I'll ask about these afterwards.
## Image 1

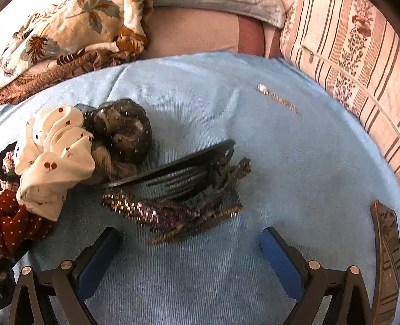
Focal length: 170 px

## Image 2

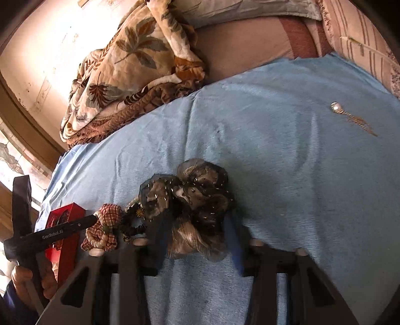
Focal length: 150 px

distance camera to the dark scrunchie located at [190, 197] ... 5 inches
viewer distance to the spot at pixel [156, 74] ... 13 inches
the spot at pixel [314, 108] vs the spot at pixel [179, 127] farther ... the spot at pixel [179, 127]
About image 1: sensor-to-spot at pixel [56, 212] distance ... 3 inches
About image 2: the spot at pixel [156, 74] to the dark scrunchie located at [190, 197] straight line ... 15 inches
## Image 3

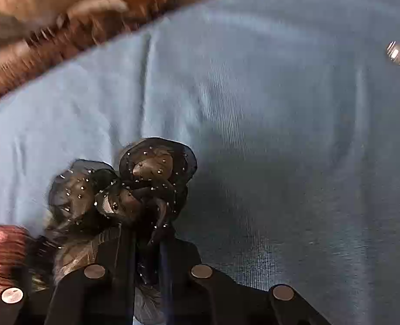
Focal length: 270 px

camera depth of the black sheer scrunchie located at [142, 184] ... 4 inches
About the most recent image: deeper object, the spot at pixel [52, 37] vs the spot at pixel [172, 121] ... the spot at pixel [52, 37]
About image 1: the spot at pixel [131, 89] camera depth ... 9 inches
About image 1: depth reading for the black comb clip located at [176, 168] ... 4 inches
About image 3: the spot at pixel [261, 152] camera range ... 7 inches
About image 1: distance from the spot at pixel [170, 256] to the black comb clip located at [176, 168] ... 2 inches
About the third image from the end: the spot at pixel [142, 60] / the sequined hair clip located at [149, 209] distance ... 16 inches
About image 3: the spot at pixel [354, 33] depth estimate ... 8 inches
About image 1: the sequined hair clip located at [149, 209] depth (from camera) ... 3 inches
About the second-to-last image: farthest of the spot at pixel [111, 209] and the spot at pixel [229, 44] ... the spot at pixel [229, 44]
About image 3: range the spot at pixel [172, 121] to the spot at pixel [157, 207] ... 5 inches
